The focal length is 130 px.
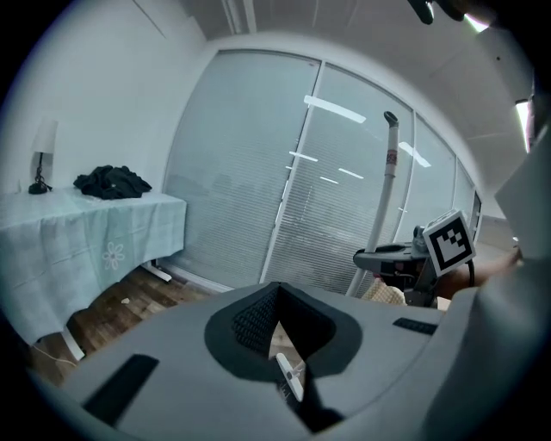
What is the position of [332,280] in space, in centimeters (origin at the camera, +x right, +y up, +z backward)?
(50.5, -55.6, -106.2)

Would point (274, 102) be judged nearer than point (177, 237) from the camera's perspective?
Yes

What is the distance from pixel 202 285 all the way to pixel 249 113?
1571mm

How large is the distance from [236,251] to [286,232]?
1.458ft

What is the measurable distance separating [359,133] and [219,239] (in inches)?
57.28

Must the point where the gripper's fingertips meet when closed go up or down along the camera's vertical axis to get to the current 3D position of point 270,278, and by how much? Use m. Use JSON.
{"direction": "down", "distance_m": 0.463}

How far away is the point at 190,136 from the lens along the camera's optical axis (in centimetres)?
87.4

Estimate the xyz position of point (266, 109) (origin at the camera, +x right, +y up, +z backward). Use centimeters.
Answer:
(-8.2, 85.6, -84.0)

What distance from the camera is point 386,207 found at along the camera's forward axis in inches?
7.31

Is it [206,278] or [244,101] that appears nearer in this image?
[244,101]

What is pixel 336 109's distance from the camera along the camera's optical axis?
2.676 feet

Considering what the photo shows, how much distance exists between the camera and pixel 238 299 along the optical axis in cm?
7.7

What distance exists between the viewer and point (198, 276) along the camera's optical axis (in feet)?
3.60

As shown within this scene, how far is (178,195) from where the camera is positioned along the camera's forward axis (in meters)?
0.96

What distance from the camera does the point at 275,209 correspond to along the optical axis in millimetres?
975

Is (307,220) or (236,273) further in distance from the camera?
(236,273)

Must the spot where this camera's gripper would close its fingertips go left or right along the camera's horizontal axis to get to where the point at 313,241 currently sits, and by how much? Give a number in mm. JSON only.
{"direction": "right", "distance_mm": 284}

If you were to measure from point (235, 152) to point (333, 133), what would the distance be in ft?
2.52

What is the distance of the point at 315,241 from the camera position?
100.3 cm

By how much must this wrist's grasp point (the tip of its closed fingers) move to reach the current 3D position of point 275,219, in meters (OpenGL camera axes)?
(-0.016, 0.052, -0.876)

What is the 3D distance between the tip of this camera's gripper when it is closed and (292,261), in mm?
979

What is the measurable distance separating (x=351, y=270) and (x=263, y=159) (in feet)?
3.96

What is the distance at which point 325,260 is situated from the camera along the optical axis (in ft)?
3.38

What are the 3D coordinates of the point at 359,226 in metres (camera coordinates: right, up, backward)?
(0.683, -0.058, -0.973)

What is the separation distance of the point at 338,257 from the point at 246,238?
78.6 centimetres
